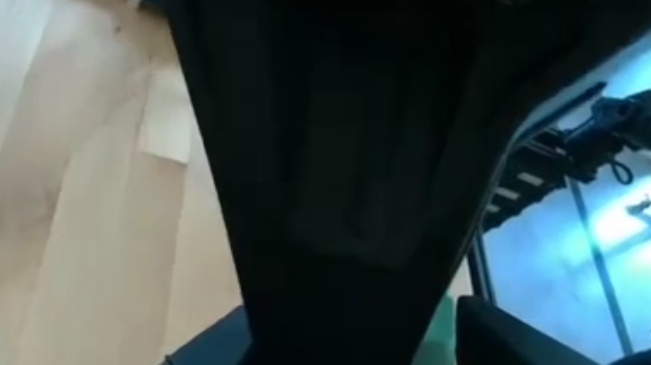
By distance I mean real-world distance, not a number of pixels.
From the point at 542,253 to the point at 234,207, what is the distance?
268.6cm

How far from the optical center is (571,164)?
0.875 m

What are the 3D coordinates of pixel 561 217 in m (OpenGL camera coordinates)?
(1.182, -0.178, -2.784)

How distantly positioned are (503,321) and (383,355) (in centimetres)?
2.7

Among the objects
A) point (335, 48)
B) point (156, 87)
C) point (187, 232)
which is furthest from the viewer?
point (156, 87)

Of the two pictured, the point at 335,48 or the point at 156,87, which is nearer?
the point at 335,48

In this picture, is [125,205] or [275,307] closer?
[275,307]

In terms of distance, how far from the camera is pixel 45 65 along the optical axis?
479 mm

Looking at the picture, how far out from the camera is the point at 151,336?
0.398 metres

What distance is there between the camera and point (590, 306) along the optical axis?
2.494 metres

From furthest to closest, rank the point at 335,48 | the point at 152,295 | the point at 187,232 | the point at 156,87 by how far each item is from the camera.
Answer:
the point at 156,87, the point at 187,232, the point at 152,295, the point at 335,48

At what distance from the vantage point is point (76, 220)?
41.7 cm

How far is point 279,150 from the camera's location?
0.064 metres

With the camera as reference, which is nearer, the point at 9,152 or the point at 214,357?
the point at 214,357

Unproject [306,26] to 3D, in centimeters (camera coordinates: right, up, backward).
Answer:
(-0.2, 1.6, -6.0)

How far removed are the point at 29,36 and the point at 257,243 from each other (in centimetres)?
50.6

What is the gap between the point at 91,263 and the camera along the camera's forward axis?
40.5 cm

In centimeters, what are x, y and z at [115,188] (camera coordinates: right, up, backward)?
(-17.2, -0.5, -45.0)

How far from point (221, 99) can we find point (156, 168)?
44.1 cm

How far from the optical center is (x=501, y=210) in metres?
0.917

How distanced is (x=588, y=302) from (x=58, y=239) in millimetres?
2574

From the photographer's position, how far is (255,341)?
7.4 centimetres

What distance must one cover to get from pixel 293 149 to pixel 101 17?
0.549 m
